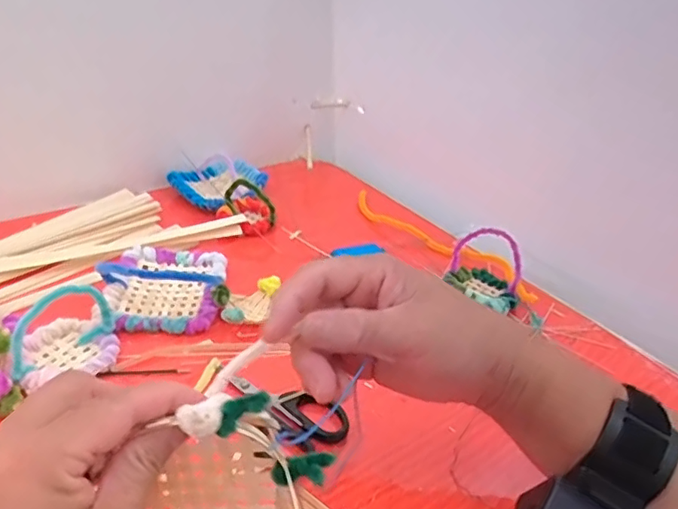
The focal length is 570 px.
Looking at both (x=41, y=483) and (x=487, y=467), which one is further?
(x=487, y=467)

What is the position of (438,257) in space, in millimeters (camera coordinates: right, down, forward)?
(101, 3, 578)

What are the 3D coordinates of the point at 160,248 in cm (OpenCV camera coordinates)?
(-16.3, -0.5, 51.7)

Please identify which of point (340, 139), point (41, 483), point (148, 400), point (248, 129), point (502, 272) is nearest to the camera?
point (41, 483)

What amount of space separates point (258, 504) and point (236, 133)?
51.3 centimetres

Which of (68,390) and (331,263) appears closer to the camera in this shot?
(68,390)

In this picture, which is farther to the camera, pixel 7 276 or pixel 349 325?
pixel 7 276

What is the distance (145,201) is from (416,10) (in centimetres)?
33.7

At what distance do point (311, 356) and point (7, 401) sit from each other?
21.4 cm

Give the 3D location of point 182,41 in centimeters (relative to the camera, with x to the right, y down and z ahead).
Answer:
(-17.6, -23.9, 63.7)

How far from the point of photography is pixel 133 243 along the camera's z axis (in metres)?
0.510

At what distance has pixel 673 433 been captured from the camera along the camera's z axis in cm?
28.4

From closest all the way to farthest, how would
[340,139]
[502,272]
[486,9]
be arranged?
[486,9] < [502,272] < [340,139]

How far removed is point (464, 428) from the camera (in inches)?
15.19

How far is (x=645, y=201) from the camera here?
1.182 feet

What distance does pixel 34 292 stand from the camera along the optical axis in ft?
1.527

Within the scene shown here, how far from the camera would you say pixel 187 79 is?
0.664m

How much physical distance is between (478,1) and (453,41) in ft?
0.290

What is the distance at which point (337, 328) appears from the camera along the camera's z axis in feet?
0.893

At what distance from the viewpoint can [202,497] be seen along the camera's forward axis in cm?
25.8

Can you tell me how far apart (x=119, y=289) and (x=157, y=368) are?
3.67 inches

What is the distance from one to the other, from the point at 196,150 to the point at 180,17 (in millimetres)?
157

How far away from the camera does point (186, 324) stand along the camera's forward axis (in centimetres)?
43.4
